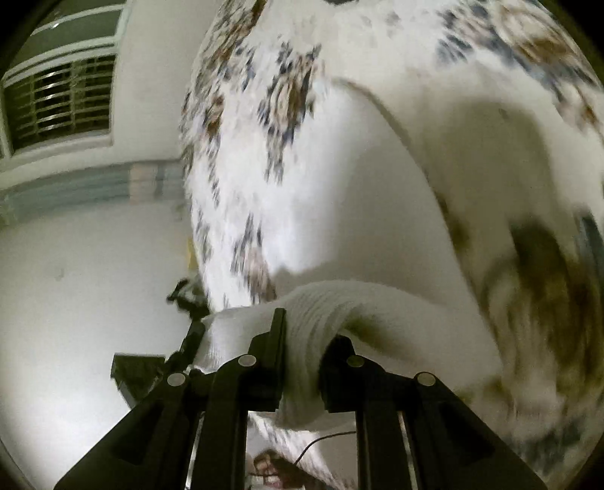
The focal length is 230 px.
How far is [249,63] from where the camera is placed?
364 millimetres

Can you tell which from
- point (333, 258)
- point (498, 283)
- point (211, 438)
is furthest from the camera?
point (333, 258)

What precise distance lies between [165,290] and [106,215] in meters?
0.85

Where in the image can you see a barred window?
(60, 97)

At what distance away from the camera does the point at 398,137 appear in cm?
16.8

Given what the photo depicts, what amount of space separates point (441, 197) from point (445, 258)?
0.05 metres

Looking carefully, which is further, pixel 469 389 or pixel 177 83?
pixel 177 83

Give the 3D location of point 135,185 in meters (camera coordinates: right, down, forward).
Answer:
(-1.286, -0.543, 1.441)

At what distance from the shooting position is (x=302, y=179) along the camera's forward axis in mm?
294

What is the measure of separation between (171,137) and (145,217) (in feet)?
2.41

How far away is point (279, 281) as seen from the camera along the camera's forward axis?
357 mm

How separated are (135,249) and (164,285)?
39.1 cm

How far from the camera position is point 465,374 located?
0.422 feet

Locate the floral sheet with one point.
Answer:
(287, 101)

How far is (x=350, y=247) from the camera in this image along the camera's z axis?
0.746ft

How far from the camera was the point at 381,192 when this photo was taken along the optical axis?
7.56 inches

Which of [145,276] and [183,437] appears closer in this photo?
[183,437]

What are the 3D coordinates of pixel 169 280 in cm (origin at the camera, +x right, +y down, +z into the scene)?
(-101.9, 20.8, 162.9)

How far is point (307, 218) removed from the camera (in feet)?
0.95
